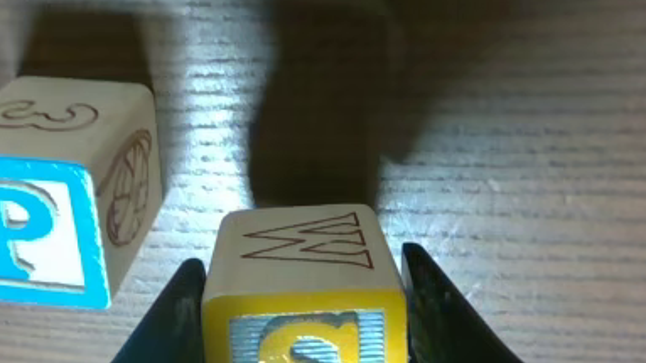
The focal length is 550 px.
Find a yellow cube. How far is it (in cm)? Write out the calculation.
Location: (302, 294)
Edges: (203, 305), (405, 305)
Size in pixels = 405 - 203 = 202 px
Real size: about 2.9 cm
Distance from the camera = focal length * real size / size in pixels = 550 * 2.9 / 202 = 7.9 cm
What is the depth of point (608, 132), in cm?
10.3
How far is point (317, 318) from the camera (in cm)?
7.6
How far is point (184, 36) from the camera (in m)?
0.10
